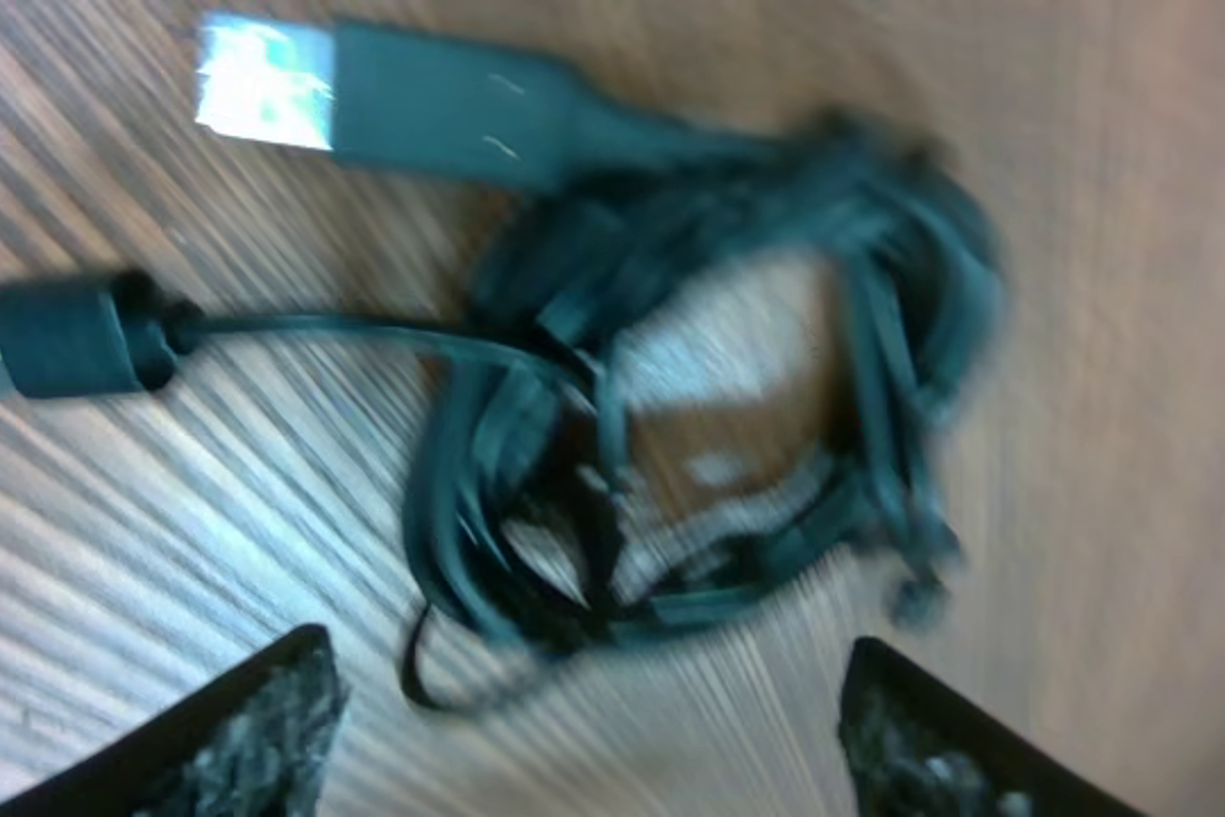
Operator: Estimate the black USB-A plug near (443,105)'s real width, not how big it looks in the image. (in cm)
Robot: About 1.5 cm, judging by the image.
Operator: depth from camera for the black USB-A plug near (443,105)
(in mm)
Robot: Looks like 87 mm.
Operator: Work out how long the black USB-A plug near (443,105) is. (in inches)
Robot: That's around 2.5 in.
